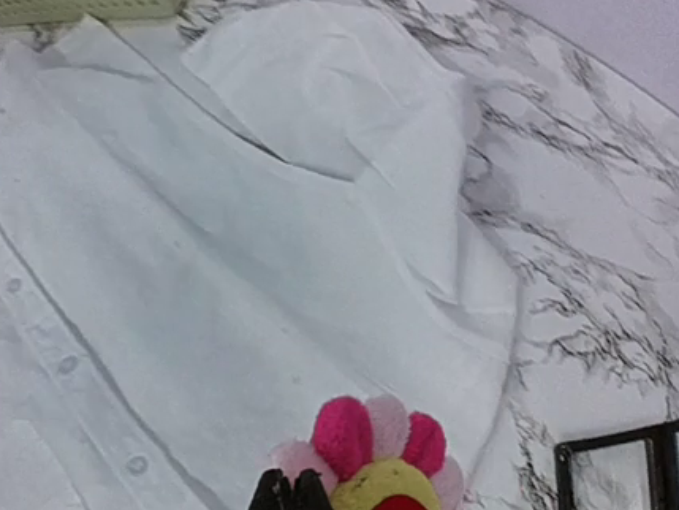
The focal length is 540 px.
* **depth reading for the spot at (x=605, y=67):** 40.2 centimeters
* **distance camera to the spot at (x=614, y=103):** 38.6 centimeters
* **estimated depth of the spot at (x=100, y=236):** 36.6 centimeters
* **the spot at (x=470, y=355) distance from viewpoint:** 31.7 centimeters
* **measured depth of the spot at (x=160, y=298):** 34.5 centimeters
* **depth at the spot at (x=523, y=252):** 34.4 centimeters
* **depth of the spot at (x=62, y=369):** 32.2 centimeters
